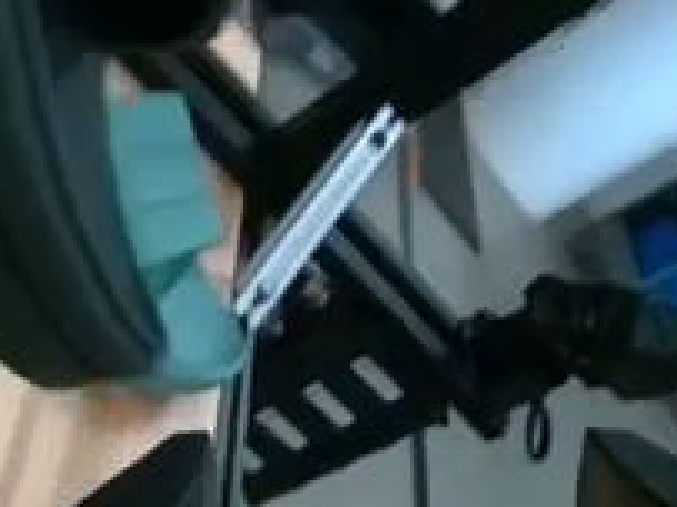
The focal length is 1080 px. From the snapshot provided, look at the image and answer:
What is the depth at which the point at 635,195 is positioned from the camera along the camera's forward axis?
4788 mm

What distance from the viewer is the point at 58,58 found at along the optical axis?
4.90 inches

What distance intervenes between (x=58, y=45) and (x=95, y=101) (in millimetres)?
13

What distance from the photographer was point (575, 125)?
469.8 centimetres

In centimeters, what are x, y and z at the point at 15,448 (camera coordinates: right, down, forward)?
(-12.4, 7.5, 40.7)

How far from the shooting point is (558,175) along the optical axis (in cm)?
480.1

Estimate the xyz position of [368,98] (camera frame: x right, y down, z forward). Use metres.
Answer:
(0.018, -0.094, 0.665)

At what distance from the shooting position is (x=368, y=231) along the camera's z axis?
78.9cm

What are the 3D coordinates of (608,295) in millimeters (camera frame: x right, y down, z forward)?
(189, 30, 763)

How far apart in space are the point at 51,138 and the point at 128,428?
36.6 centimetres

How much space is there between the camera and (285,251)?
63.2 centimetres

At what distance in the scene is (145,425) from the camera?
48.1 cm

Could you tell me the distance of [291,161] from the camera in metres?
0.681

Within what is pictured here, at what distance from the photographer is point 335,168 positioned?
658 mm
